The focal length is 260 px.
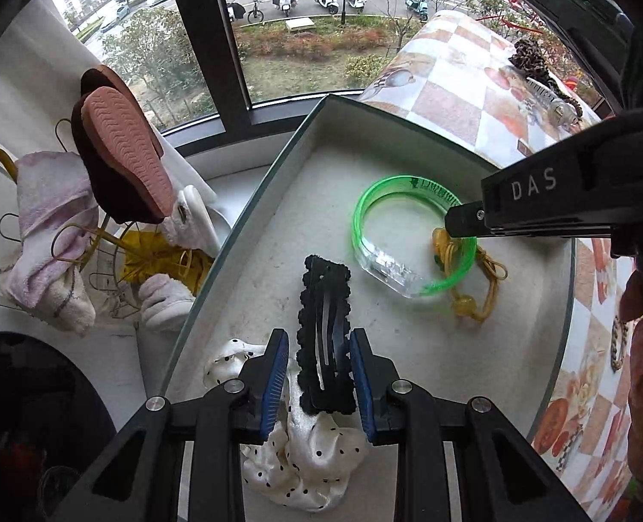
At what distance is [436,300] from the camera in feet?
0.483

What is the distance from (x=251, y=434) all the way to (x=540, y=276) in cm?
21.6

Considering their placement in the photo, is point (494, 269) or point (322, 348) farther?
point (494, 269)

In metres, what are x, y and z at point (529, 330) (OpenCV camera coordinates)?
(0.151, 0.049, 0.143)

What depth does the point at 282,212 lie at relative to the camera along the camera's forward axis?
0.162 metres

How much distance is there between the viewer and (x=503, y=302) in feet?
0.485

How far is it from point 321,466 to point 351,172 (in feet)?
0.563

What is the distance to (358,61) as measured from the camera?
1.299 metres

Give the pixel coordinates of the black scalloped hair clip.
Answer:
(325,318)

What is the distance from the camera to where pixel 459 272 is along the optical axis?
0.446 ft

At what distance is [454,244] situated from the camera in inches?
5.73

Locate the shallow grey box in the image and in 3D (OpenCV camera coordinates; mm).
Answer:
(402, 353), at (46, 52, 139)

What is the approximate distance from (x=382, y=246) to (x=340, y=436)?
4.25 inches

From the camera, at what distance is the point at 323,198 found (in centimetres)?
16.5

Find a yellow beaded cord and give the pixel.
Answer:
(471,288)

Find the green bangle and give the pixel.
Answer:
(402, 237)

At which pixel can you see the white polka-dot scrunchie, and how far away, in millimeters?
(312, 455), 94 millimeters

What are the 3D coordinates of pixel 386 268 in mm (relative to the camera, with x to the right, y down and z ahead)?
(35, 4, 141)

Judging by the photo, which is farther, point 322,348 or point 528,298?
point 528,298

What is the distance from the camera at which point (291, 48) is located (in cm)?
131.8

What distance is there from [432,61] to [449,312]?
27.5cm

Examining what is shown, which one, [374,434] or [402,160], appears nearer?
[374,434]
